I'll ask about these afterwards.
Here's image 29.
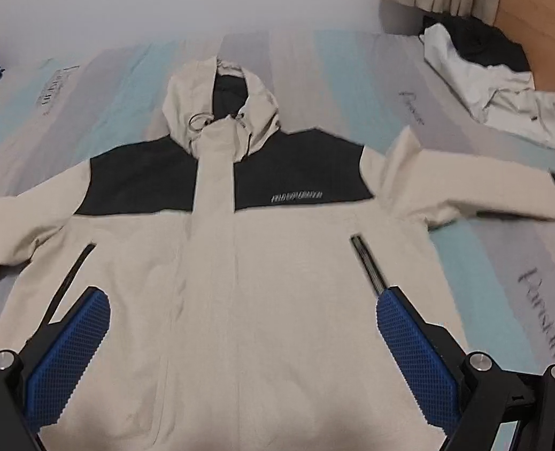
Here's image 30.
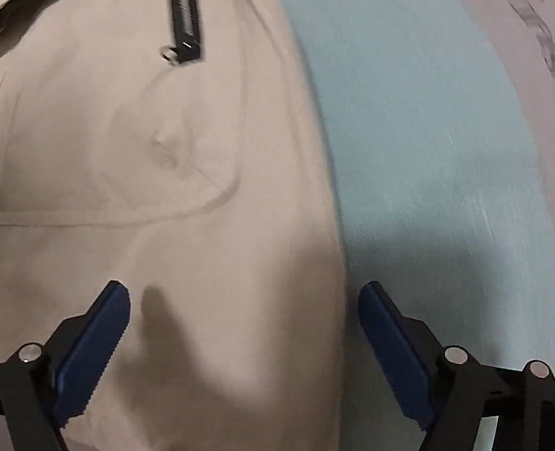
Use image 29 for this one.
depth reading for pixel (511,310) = 340 mm
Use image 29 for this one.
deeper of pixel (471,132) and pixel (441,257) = pixel (471,132)
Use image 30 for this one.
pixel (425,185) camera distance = 143 mm
